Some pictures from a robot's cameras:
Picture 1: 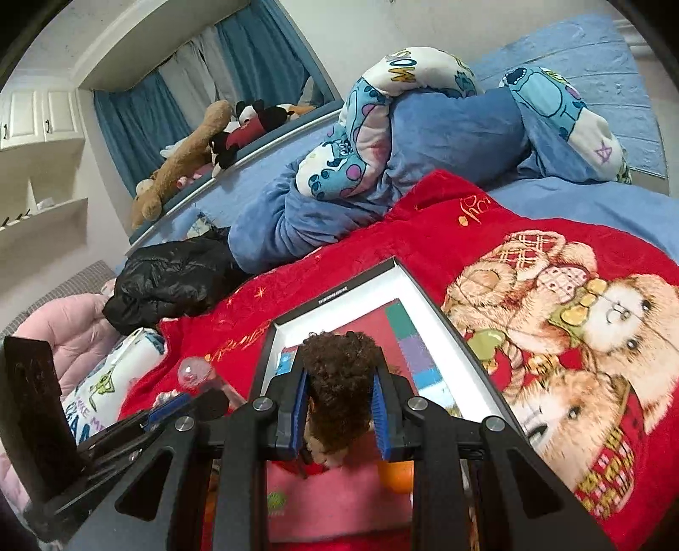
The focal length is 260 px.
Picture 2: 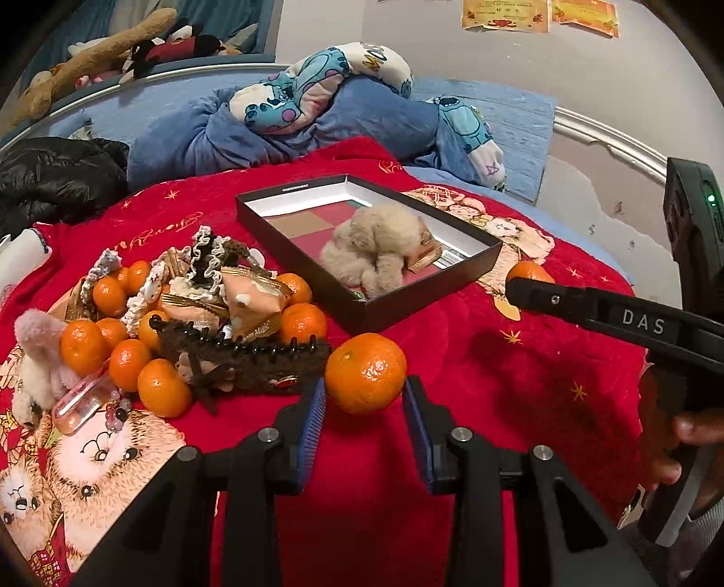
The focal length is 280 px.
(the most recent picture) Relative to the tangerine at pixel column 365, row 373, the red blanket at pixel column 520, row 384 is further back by 7.3cm.
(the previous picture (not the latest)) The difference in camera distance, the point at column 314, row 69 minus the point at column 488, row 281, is 76.6cm.
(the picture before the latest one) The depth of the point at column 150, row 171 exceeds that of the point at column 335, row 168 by 85.7cm.
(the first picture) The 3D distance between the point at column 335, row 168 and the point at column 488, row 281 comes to 50.5cm.
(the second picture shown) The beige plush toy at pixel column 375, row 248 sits 23.6cm from the camera.
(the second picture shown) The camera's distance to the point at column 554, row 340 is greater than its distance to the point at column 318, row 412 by 12.6cm.
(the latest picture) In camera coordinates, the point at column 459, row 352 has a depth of 21.0cm.
